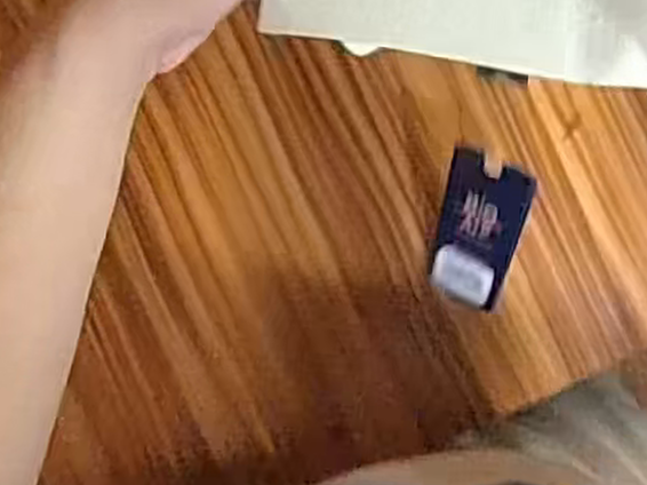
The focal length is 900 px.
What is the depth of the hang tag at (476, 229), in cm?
50.0
